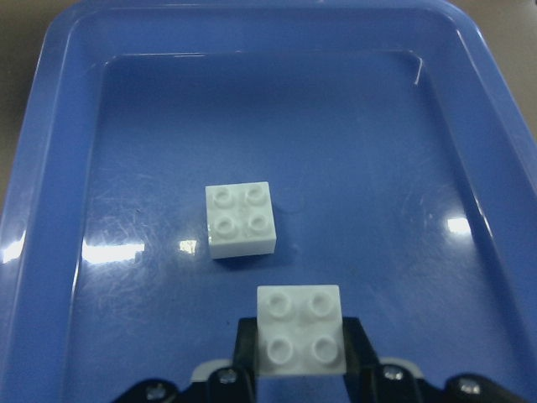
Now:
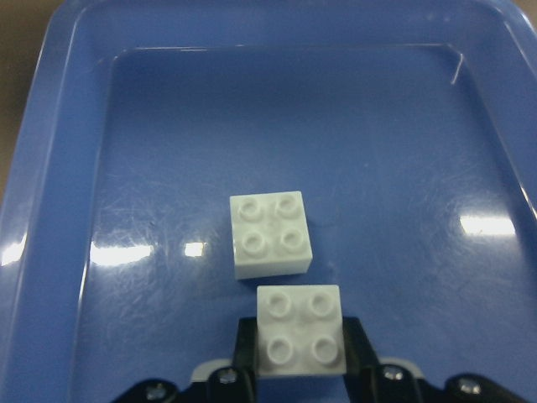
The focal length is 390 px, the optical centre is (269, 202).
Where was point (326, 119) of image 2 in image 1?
[296, 118]
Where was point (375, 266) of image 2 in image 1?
[334, 247]
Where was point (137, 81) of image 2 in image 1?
[126, 85]
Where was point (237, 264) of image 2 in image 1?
[211, 244]
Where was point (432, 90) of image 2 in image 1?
[393, 92]
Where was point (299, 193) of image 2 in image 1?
[266, 183]
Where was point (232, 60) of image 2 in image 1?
[212, 64]
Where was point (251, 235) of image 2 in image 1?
[223, 219]
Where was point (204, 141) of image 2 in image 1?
[185, 138]
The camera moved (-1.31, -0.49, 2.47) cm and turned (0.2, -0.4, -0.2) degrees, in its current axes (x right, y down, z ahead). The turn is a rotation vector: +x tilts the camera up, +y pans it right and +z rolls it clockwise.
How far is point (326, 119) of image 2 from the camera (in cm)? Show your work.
Match in image 1: (296, 118)
Lens distortion: small
With the camera's turn undone = (296, 118) rotated by (-0.2, 0.4, 0.2) degrees = (299, 119)
Parallax in x = 299 - 326 = -27 px
Pixels from centre = 299 - 269 = 30 px
Depth = (focal length · move right - pixels from centre · move ahead) / parallax = (390 · (-1.31) - 30 · 2.47) / (-27) = (-510.9 - 74.1) / (-27) = -585 / (-27) = 21.7 cm
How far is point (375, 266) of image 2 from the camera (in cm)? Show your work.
Match in image 1: (334, 247)
Lens distortion: small
With the camera's turn undone = (334, 247) rotated by (-0.2, 0.4, 0.2) degrees = (337, 249)
Parallax in x = 337 - 375 = -38 px
Pixels from centre = 337 - 269 = 68 px
Depth = (focal length · move right - pixels from centre · move ahead) / parallax = (390 · (-1.31) - 68 · 2.47) / (-38) = (-510.9 - 167.96) / (-38) = -678.86 / (-38) = 17.9 cm
